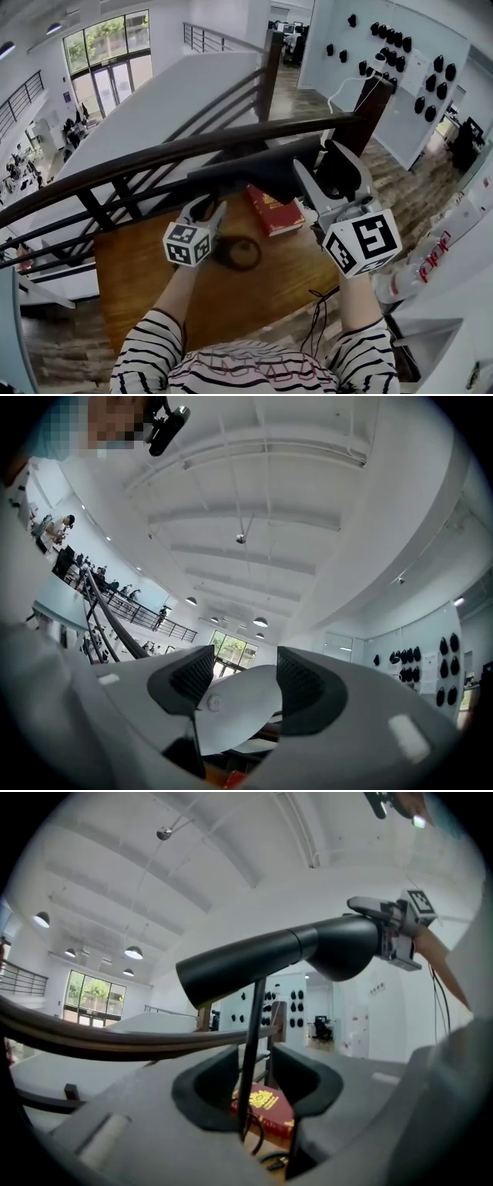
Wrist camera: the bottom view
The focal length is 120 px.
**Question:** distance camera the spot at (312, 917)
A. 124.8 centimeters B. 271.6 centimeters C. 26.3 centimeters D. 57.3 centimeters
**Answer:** A. 124.8 centimeters

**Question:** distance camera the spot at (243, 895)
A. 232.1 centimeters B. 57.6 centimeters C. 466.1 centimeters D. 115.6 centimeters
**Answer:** A. 232.1 centimeters

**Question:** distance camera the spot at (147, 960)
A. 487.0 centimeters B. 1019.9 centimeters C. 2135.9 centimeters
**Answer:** A. 487.0 centimeters

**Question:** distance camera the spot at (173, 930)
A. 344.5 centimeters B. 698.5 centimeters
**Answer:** A. 344.5 centimeters

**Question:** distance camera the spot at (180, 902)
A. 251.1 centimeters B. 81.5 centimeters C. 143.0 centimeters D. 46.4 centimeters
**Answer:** A. 251.1 centimeters

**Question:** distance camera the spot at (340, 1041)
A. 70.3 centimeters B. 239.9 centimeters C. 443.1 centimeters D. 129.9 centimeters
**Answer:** B. 239.9 centimeters

